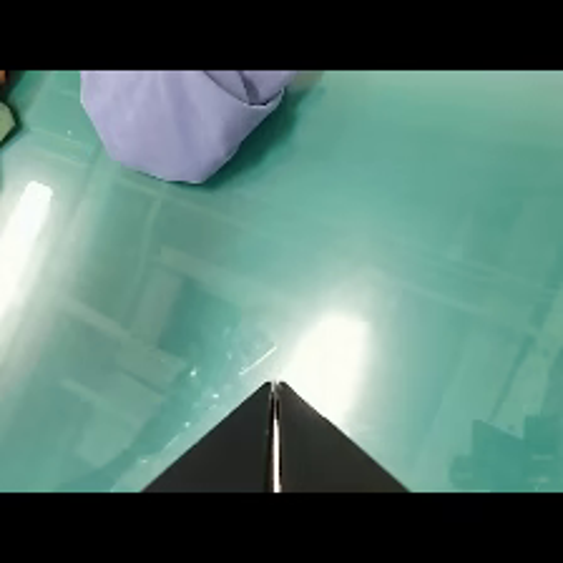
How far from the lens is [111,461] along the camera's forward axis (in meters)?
0.513

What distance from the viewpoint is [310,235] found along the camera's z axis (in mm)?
471

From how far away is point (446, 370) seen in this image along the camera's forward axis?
0.408 meters

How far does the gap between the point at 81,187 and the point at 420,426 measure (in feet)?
1.313

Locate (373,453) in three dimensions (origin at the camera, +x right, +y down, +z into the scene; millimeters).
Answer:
(94, 103, 419)

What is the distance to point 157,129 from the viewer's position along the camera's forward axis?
49.1 cm

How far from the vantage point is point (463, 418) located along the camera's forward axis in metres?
0.397

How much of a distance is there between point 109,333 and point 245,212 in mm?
169

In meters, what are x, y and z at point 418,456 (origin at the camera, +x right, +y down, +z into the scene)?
(0.122, 0.101, 0.404)

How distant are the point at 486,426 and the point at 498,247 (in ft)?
0.410

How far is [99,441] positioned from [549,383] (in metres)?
0.368

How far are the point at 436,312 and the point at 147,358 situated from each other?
250mm

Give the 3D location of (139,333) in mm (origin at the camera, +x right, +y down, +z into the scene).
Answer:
(-96, 18, 524)

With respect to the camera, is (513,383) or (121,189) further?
(121,189)

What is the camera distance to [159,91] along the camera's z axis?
46.5 centimetres

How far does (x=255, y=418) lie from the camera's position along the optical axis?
13.9 cm

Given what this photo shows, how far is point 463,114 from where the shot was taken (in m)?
0.434

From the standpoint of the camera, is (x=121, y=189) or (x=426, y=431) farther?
(x=121, y=189)

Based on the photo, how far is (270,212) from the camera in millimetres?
490

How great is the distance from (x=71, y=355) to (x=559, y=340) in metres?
0.411
